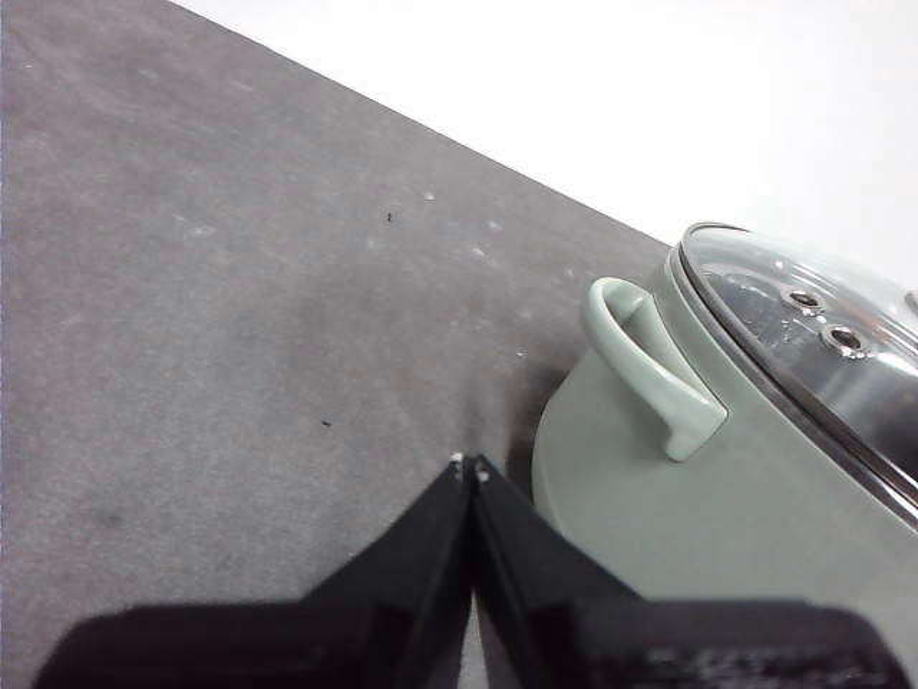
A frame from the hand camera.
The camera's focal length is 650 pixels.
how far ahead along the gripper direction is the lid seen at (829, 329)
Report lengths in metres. The lid seen at (829, 329): 0.090 m.
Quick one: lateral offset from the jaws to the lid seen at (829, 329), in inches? 4.7 in right.
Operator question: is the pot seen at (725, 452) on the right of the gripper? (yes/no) Yes.
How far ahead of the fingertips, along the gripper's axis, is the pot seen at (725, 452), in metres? The pot seen at (725, 452): 0.067 m.
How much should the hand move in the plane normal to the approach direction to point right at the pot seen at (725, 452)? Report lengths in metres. Move 0.081 m right and 0.033 m down.
